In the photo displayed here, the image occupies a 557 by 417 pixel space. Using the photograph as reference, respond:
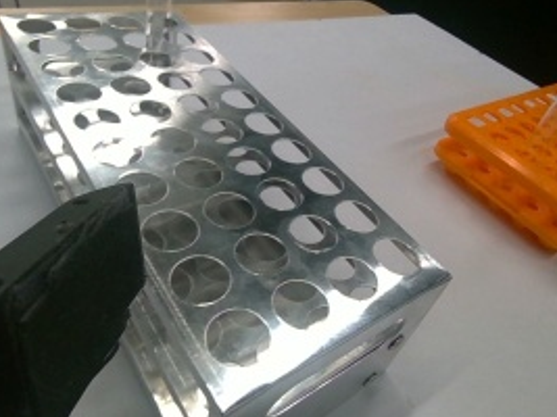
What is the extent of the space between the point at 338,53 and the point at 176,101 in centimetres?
31.7

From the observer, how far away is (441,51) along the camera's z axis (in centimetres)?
56.6

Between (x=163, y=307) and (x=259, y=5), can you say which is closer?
(x=163, y=307)

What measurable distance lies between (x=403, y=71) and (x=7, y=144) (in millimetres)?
383

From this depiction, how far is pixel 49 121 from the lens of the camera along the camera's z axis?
0.234 meters

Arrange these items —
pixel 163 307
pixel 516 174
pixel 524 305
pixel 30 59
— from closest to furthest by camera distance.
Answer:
pixel 163 307
pixel 30 59
pixel 524 305
pixel 516 174

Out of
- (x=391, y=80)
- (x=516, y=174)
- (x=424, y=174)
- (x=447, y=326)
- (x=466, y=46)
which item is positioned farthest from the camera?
(x=466, y=46)

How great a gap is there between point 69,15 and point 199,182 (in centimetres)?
15.7

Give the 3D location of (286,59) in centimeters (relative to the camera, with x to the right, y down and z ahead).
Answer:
(0.9, -15.0, 45.1)

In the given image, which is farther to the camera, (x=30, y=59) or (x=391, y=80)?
(x=391, y=80)

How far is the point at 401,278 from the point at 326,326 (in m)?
0.039

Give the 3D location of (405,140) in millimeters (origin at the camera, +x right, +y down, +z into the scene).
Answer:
(110, -59, 382)

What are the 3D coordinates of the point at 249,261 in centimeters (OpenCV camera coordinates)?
(-1.0, 1.8, 15.7)

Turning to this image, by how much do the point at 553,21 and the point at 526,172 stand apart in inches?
38.70

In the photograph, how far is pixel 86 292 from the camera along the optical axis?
7.2 centimetres

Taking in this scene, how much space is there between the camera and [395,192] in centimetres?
32.5

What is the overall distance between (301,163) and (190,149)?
4.9 cm

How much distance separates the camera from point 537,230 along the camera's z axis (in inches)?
11.74

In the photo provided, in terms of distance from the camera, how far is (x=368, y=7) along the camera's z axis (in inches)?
27.38

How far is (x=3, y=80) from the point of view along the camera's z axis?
332 mm

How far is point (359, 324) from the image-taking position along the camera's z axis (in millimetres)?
148

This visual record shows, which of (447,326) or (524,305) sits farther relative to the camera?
(524,305)

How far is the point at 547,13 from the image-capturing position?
1.033 m
